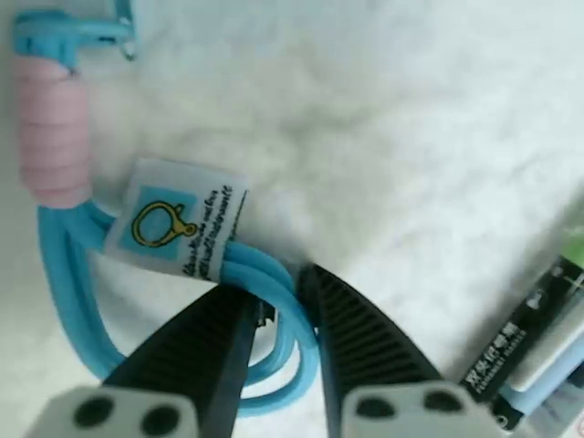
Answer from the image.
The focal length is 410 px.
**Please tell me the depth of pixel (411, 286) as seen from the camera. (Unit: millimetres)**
approximately 157mm

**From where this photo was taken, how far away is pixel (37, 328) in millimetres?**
approximately 150mm

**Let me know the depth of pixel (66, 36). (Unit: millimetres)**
approximately 106mm

